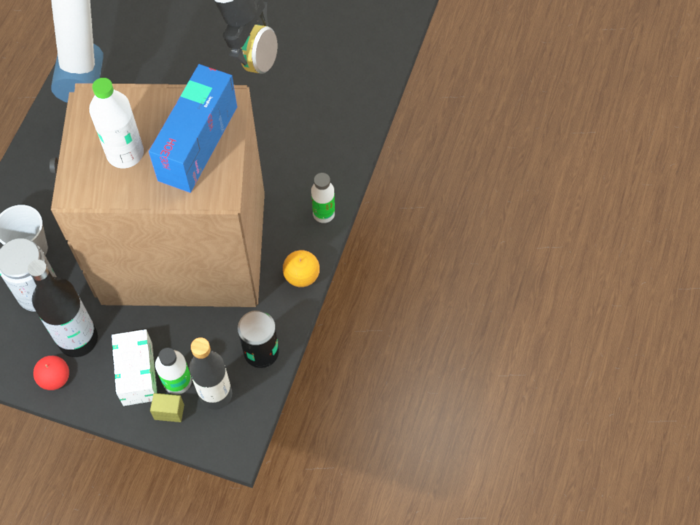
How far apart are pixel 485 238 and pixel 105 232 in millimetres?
1311

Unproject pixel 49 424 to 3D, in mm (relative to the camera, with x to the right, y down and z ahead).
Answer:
(-728, 393, 2718)

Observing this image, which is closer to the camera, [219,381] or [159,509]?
[219,381]

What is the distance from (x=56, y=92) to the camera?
212.2 cm

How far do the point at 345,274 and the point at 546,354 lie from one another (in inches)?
21.59

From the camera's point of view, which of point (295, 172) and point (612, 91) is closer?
point (295, 172)

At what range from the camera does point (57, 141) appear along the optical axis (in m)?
2.306

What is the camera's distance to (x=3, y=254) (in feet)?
6.624

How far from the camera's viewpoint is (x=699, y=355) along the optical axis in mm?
2788

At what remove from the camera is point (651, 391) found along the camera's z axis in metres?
2.746

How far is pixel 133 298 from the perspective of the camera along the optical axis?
211.1 cm

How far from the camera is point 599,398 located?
8.988ft

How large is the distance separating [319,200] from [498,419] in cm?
86.9

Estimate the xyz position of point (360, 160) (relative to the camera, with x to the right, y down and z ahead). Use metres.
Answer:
(0.021, -0.208, 2.281)

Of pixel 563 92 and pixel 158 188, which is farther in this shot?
pixel 563 92

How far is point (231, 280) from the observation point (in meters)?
2.033

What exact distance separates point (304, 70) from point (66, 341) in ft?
2.546
